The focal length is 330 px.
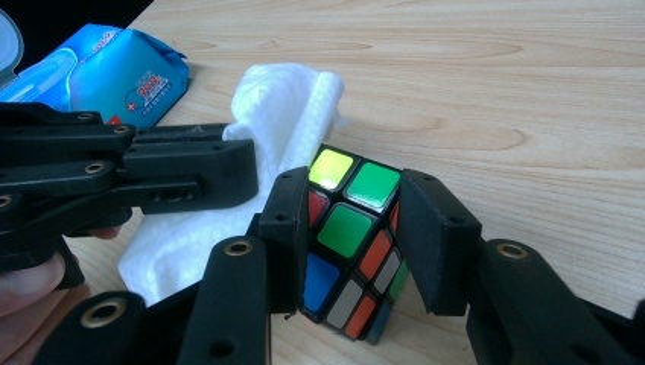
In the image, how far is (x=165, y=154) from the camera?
0.102 metres

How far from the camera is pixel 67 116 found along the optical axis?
0.125m

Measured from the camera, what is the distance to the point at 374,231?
0.095 metres

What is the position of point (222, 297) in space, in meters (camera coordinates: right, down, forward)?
(-0.017, 0.019, 0.056)

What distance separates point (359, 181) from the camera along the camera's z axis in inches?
4.03

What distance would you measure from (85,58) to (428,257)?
0.988ft

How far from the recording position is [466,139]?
6.79 inches

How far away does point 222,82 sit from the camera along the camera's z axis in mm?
293

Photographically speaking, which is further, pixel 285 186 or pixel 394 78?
pixel 394 78

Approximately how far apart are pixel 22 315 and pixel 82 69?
0.203 meters

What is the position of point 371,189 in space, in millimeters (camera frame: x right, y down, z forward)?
(15, 2, 100)

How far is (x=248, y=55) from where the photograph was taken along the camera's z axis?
303mm

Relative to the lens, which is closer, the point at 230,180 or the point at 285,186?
the point at 285,186

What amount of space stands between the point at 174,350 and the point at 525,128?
17.4 cm

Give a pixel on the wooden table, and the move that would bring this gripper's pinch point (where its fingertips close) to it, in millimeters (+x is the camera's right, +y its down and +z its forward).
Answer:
(495, 92), offset (87, -56, 69)

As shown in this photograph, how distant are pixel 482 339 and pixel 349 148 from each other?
0.144 metres

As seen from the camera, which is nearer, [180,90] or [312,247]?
[312,247]

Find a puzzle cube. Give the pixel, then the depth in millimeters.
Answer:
(352,242), 94 millimeters

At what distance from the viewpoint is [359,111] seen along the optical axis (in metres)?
0.211
